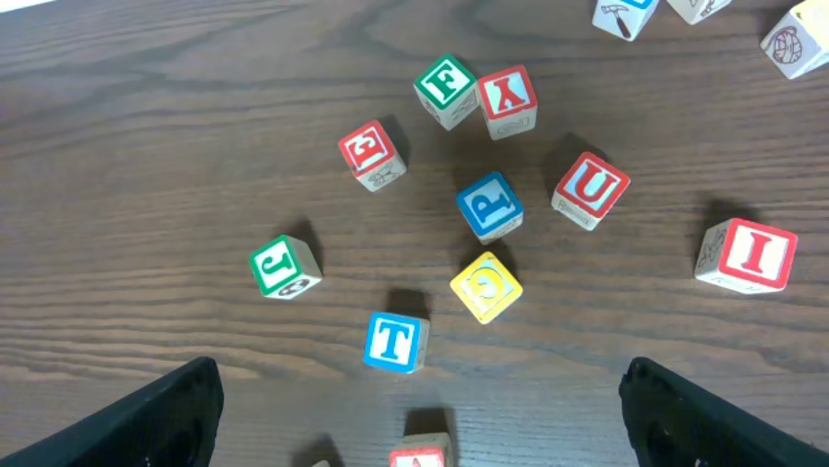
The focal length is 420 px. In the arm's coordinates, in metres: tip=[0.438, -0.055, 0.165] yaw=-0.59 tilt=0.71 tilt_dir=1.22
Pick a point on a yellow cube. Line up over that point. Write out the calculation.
Yellow cube: pixel (487, 289)
Going straight down, the gripper lands at: (470, 352)
Error right in the image ≈ 0.013 m
Error up in the image ≈ 0.035 m
Image right, in the arm's axes = (cos(yaw), sin(yaw)) = (cos(-0.59), sin(-0.59)) = (0.831, -0.556)
Image up, in the arm's axes = (-sin(yaw), cos(yaw)) = (0.556, 0.831)
Move = error right × image right + error up × image up = 0.013 × (0.831, -0.556) + 0.035 × (0.556, 0.831) = (0.030, 0.022) m
Goal = tip + move = (0.438, -0.055) + (0.030, 0.022) = (0.468, -0.033) m
Length of the move = √(0.030² + 0.022²) = 0.037 m
Lined up already (within 0.02 m)? 0.037 ≥ 0.02, so no
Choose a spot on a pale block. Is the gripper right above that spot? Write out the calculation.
Pale block: pixel (614, 20)
Going straight down, the gripper lands at: (470, 352)
Error right in the image ≈ 0.097 m
Error up in the image ≈ 0.206 m
Image right, in the arm's axes = (cos(yaw), sin(yaw)) = (cos(-0.59), sin(-0.59)) = (0.831, -0.556)
Image up, in the arm's axes = (-sin(yaw), cos(yaw)) = (0.556, 0.831)
Move = error right × image right + error up × image up = 0.097 × (0.831, -0.556) + 0.206 × (0.556, 0.831) = (0.195, 0.117) m
Goal = tip + move = (0.438, -0.055) + (0.195, 0.117) = (0.633, 0.062) m
Length of the move = √(0.195² + 0.117²) = 0.227 m
Lined up (within 0.02 m)? 0.227 ≥ 0.02, so no
